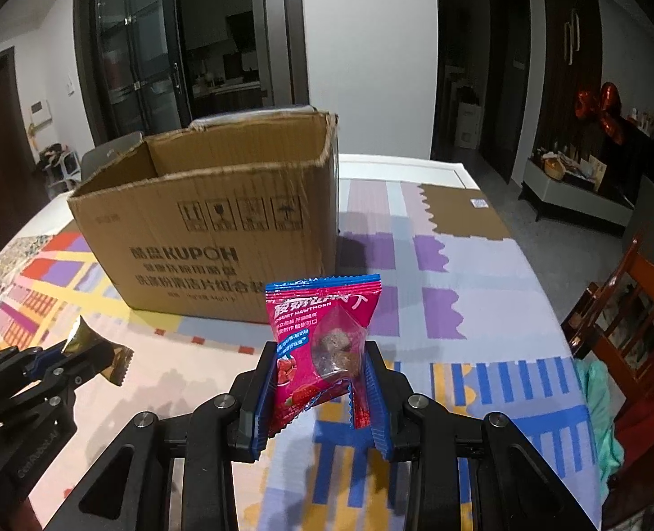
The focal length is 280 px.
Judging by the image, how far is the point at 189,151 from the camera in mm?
274

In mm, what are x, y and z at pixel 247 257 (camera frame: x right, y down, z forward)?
(-55, -6, 186)

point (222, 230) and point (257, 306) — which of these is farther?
point (257, 306)

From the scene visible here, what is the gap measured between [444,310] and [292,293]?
0.182 metres

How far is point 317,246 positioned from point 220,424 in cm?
13.0

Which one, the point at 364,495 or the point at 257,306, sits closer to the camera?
the point at 364,495

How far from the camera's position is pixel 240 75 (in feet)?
9.490

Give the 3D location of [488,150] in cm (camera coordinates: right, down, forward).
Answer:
(185.1, -133.2, 259.6)

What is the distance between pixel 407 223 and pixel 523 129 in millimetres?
2460

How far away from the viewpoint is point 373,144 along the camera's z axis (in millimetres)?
1256

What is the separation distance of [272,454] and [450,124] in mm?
3592

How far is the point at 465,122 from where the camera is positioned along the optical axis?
2673 millimetres

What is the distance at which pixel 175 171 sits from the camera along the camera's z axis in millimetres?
291

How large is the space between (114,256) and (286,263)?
0.543 feet

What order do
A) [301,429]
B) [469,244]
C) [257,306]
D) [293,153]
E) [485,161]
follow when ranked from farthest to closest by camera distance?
[485,161] → [469,244] → [293,153] → [257,306] → [301,429]

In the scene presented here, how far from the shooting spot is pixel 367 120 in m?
1.178

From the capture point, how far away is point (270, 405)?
0.081 metres

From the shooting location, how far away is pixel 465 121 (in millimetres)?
2668

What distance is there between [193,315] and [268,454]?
153 millimetres

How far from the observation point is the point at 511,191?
6.824 feet

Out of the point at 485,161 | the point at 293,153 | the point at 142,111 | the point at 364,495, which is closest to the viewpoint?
the point at 364,495

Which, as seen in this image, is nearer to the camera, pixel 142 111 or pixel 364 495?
pixel 364 495

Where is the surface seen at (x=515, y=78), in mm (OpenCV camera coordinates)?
(1798, -1791, 1721)
